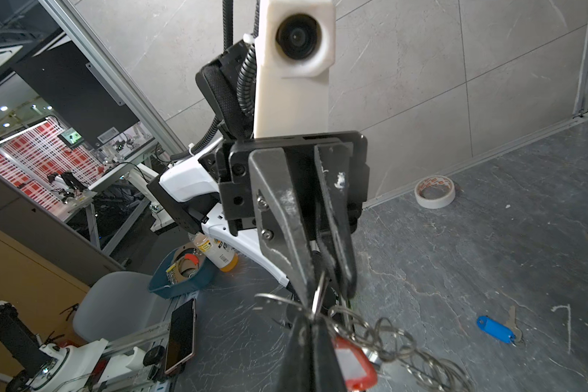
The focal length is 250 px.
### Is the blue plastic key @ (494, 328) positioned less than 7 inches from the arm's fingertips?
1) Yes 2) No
2

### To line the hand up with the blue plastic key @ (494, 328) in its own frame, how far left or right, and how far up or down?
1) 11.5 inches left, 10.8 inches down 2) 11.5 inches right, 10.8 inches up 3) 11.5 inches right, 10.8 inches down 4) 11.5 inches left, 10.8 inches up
3

